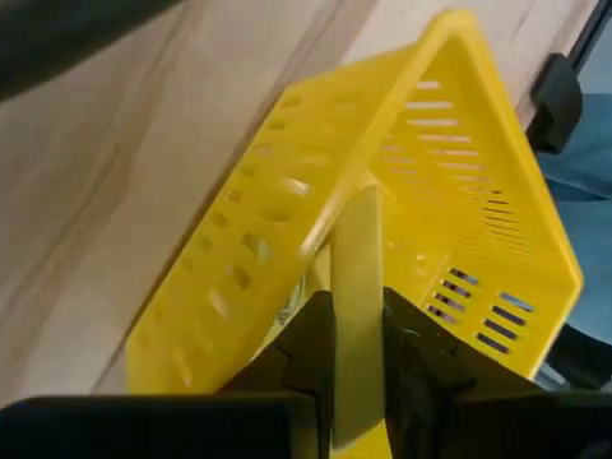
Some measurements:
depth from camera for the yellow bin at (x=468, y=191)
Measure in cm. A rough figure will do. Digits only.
14
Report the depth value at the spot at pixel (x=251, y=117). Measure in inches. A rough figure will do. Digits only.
5
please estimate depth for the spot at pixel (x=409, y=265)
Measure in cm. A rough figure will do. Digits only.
19
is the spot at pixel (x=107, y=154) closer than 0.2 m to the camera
Yep.
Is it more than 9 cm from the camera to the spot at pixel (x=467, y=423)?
Nope.
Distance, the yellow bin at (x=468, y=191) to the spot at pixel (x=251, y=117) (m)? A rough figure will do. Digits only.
0.08
